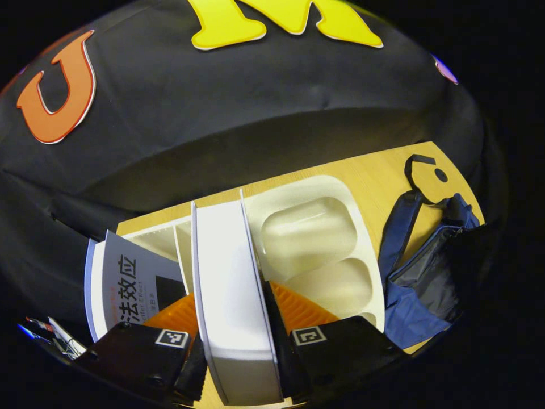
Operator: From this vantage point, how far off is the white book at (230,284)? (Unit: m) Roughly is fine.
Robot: ~0.10m
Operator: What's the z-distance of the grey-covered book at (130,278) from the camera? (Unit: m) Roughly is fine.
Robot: ~0.10m
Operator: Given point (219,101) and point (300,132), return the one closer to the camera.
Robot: Point (219,101)
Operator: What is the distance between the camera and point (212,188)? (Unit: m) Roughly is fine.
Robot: ~0.40m
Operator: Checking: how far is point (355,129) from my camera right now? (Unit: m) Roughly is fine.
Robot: ~0.34m
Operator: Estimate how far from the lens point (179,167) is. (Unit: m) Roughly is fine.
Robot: ~0.32m
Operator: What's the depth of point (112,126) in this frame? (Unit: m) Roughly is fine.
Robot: ~0.20m
